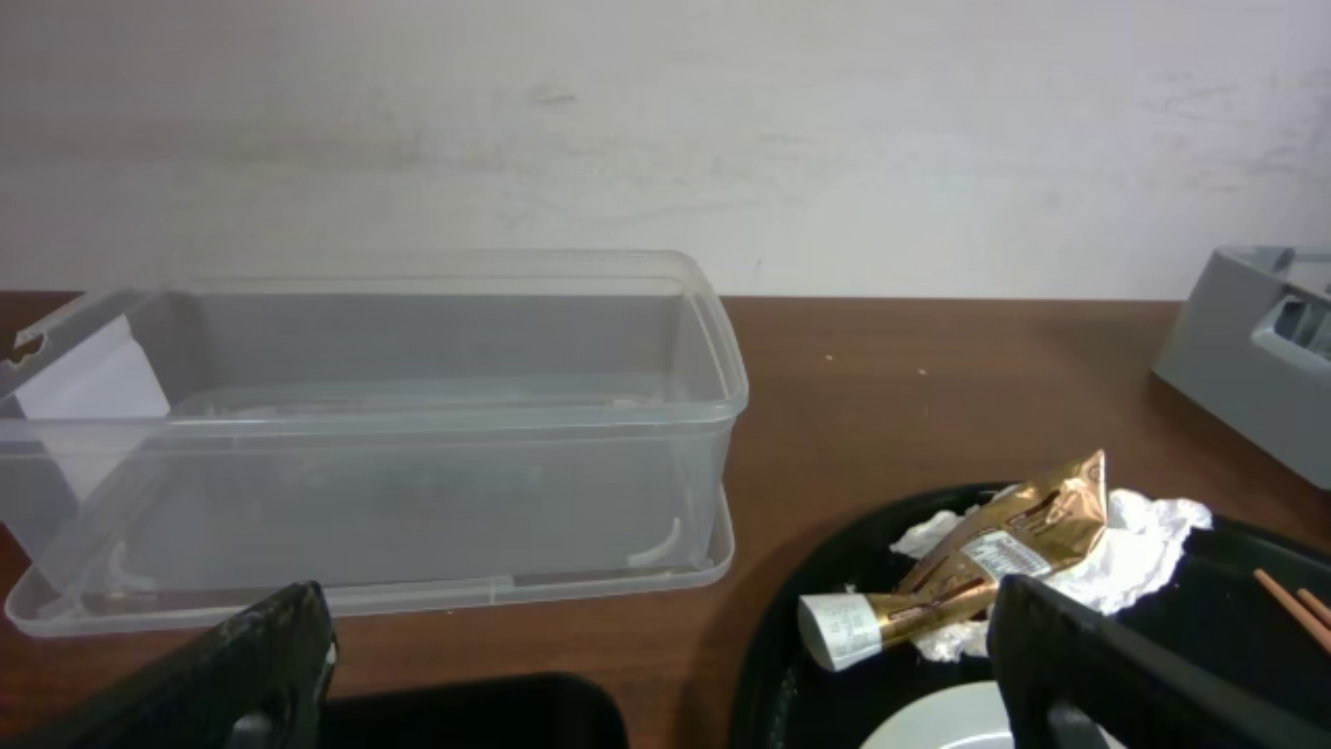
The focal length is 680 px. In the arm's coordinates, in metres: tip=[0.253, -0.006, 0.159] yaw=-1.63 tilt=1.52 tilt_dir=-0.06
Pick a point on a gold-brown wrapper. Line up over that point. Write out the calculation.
Gold-brown wrapper: at (1032, 531)
Going straight down, the gripper lands: below the picture
Error right in the picture: about 0.171 m
Error up in the picture: about 0.164 m
Picture right, in the arm's axes = (cos(yaw), sin(yaw)) = (cos(-1.63), sin(-1.63)) = (-0.059, -0.998)
Picture up, in the arm's axes = (-sin(yaw), cos(yaw)) = (0.998, -0.059)
Move = error right * picture right + error up * picture up = 0.171 * (-0.059, -0.998) + 0.164 * (0.998, -0.059) = (0.154, -0.180) m
New position = tip + move = (0.253, -0.006) + (0.154, -0.180) = (0.407, -0.186) m
Distance to move = sqrt(0.154^2 + (-0.180)^2) = 0.237 m
Lined up to begin with (within 0.02 m)? 0.237 >= 0.02, so no
